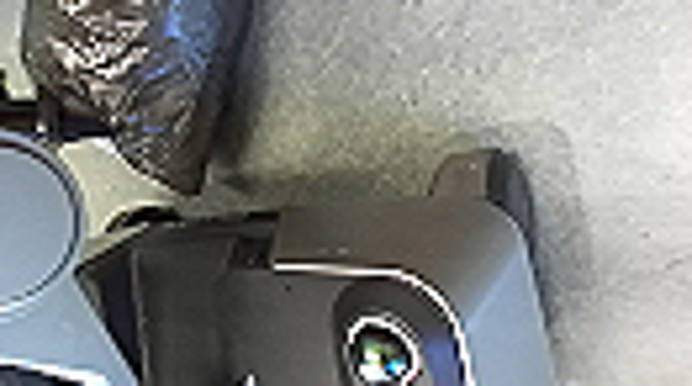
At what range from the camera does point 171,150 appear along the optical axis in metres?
0.60

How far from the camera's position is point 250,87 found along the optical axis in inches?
26.00

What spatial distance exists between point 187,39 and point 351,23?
0.631 feet

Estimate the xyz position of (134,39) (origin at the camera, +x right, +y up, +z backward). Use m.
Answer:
(-0.239, 0.174, -0.531)

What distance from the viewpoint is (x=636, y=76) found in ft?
1.45

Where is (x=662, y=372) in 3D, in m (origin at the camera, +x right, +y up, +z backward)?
(0.334, -0.190, -0.514)

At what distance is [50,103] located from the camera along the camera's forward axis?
55.6 centimetres

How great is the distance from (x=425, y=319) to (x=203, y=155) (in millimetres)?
416

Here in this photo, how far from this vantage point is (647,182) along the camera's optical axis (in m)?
0.47

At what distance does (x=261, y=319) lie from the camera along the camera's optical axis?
1.309 feet

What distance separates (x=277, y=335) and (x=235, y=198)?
0.39 metres

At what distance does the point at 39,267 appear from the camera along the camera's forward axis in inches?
11.21

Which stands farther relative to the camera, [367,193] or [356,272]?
[367,193]

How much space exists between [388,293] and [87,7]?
466 mm

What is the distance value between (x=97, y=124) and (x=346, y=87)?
0.31 metres

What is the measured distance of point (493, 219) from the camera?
37.1 centimetres

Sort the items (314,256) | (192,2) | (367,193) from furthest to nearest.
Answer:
(367,193) → (192,2) → (314,256)

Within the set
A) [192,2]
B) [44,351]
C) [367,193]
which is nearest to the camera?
[44,351]

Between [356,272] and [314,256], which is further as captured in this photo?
[314,256]

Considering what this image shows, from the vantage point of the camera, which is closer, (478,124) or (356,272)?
(356,272)

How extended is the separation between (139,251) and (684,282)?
1.905 feet

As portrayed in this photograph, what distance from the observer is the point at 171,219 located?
78.9 centimetres

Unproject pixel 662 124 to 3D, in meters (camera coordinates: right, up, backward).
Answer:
(0.293, 0.064, -0.445)
